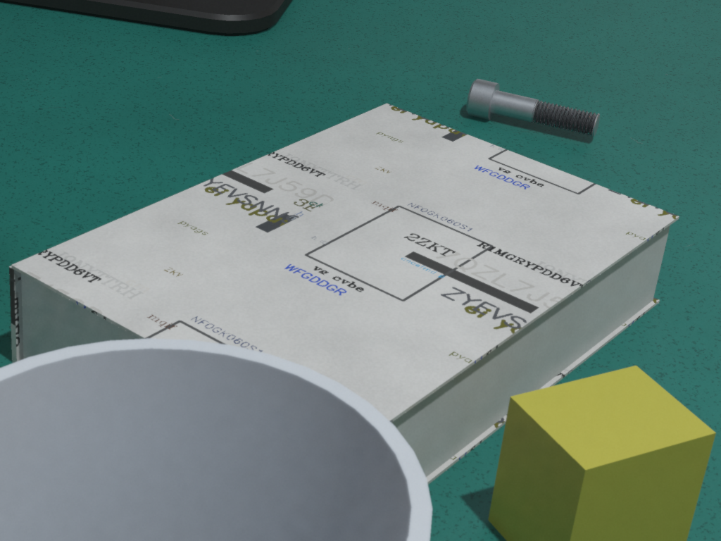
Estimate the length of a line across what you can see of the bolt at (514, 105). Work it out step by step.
Physical span ≈ 5.4 cm
Opposite edges: (468, 95), (597, 125)
Span in the image = sqrt((597 - 468)^2 + (125 - 95)^2) = 132 px
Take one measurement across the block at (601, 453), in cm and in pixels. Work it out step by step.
Physical span ≈ 5.0 cm
Opposite edges: (500, 453), (710, 453)
Span in the image = 710 - 500 = 210 px
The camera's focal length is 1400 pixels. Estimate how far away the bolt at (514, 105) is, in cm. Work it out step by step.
Depth = focal length * physical span / span in the image = 1400 * 5.4 / 132 = 57.3 cm
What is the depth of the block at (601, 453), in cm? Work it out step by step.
Depth = focal length * physical span / span in the image = 1400 * 5.0 / 210 = 33.3 cm
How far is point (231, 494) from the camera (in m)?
0.24
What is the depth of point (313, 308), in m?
0.38
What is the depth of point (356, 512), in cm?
22.2
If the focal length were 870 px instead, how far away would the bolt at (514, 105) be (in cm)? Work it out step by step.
Depth = focal length * physical span / span in the image = 870 * 5.4 / 132 = 35.6 cm
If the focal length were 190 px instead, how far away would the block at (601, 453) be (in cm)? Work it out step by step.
Depth = focal length * physical span / span in the image = 190 * 5.0 / 210 = 4.5 cm
